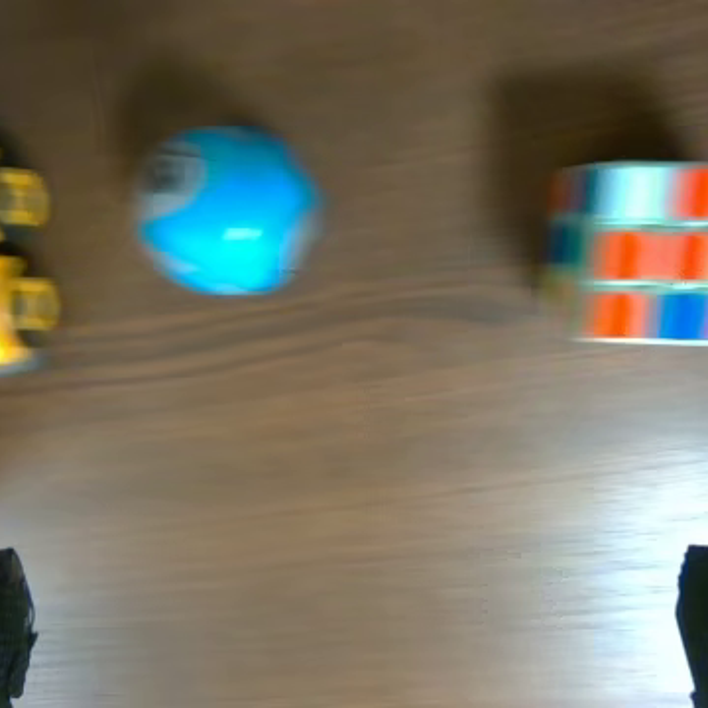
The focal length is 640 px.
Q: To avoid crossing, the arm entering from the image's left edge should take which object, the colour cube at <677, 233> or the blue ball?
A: the blue ball
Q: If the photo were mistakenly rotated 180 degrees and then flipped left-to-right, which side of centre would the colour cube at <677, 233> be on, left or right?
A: right
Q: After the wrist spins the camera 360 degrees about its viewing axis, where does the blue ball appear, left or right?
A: left
